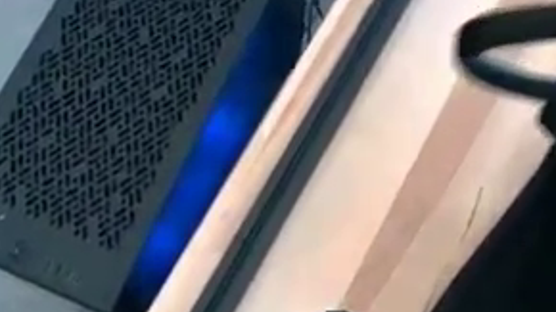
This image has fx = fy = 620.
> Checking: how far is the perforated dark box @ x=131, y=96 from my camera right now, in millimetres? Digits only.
745
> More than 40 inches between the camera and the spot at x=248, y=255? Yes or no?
No.
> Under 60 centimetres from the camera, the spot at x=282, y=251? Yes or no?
Yes.
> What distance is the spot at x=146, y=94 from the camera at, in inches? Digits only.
29.4
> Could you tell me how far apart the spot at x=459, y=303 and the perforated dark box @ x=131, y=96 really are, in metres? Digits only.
0.503
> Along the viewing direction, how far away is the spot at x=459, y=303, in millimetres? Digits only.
357
